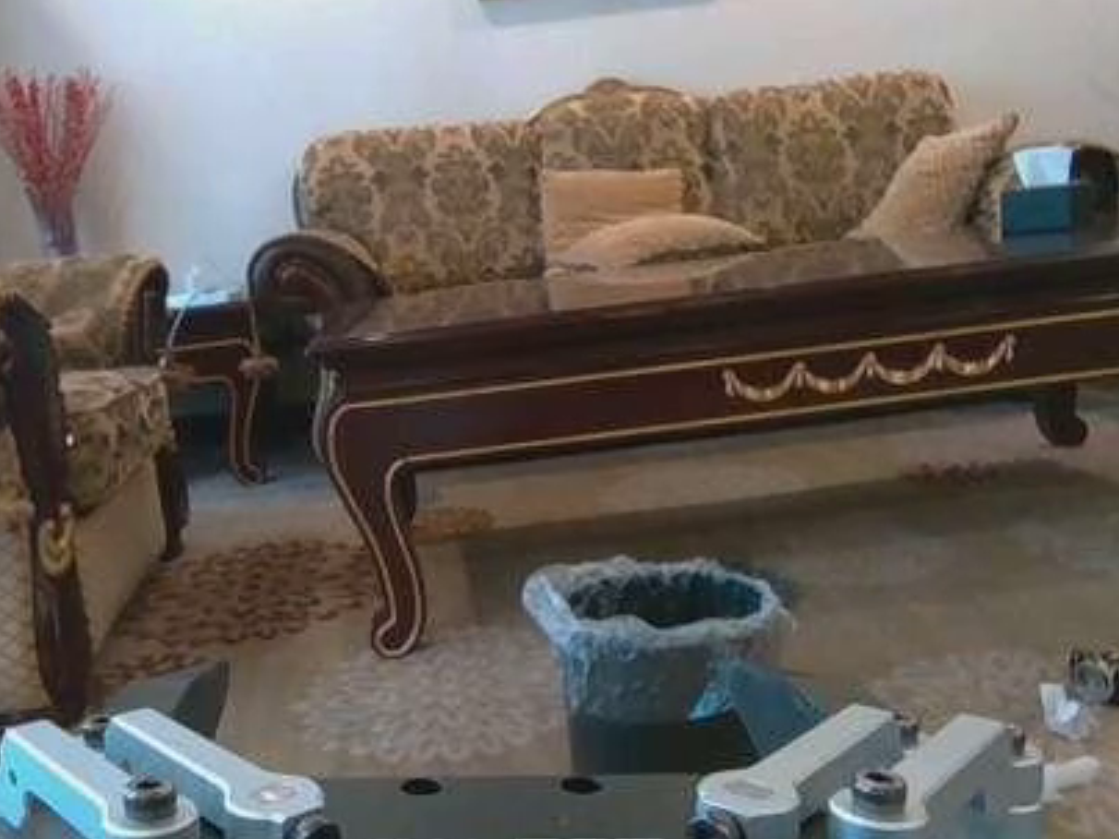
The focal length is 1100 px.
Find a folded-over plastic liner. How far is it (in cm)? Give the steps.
Position in the image: (646, 632)
Endpoints: (552, 639), (779, 639)
Size in the image = 779 − 552 = 227 px
Real size ≈ 21.4 cm
Distance = focal length × real size / size in the image = 1100 × 21.4 / 227 = 103.7 cm
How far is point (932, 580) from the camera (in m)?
1.770
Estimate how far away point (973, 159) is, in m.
2.982
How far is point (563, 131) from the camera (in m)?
3.441
